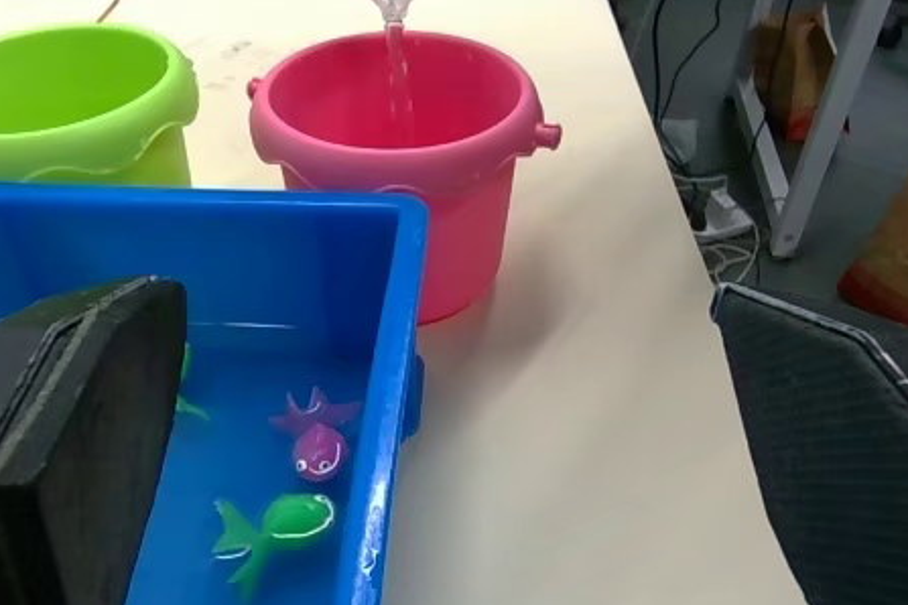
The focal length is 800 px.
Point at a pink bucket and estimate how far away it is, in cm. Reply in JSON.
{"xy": [451, 165], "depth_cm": 29.0}
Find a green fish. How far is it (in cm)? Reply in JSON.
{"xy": [295, 520], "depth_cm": 25.2}
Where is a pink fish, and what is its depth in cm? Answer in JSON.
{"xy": [321, 449], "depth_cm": 27.5}
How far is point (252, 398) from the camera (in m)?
0.30
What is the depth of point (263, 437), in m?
0.29
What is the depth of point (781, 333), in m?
0.09
